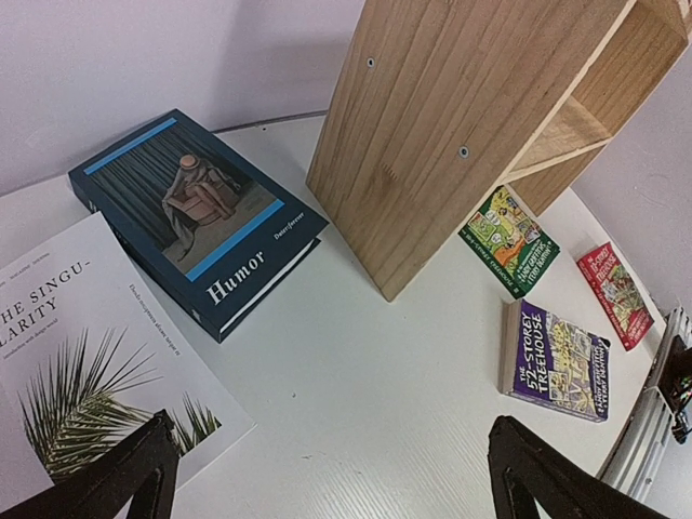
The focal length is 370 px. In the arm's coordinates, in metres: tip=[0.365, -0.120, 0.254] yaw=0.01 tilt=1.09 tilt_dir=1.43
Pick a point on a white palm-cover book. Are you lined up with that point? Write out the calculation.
White palm-cover book: pixel (88, 369)
Spot straight below the gripper: (258, 470)
Offset right in the image ≈ -0.159 m
Offset up in the image ≈ 0.057 m
Image right, in the arm's axes = (cos(yaw), sin(yaw)) = (cos(0.01), sin(0.01)) = (1.000, 0.010)
Image up, in the arm's axes = (-sin(yaw), cos(yaw)) = (-0.010, 1.000)
Move = offset right · image right + offset up · image up = -0.159 · (1.000, 0.010) + 0.057 · (-0.010, 1.000) = (-0.160, 0.055) m
Goal = tip + move = (0.365, -0.120) + (-0.160, 0.055) = (0.205, -0.065) m
Distance to move = √((-0.160)² + 0.055²) = 0.169 m
Lined up (within 0.02 m)? 0.169 ≥ 0.02, so no
